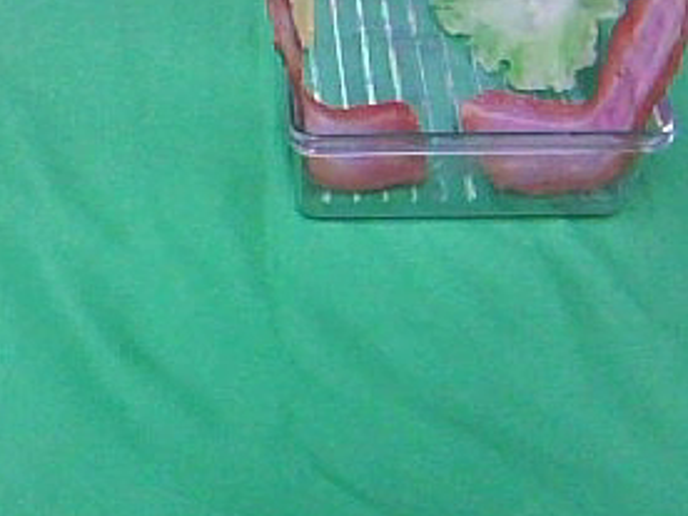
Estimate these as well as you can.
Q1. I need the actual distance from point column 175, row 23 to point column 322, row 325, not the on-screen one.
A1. roughly 16.5 cm

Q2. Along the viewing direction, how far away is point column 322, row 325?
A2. roughly 43.4 cm

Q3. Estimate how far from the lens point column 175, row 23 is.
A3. roughly 52.1 cm

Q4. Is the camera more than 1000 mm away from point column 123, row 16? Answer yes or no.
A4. no

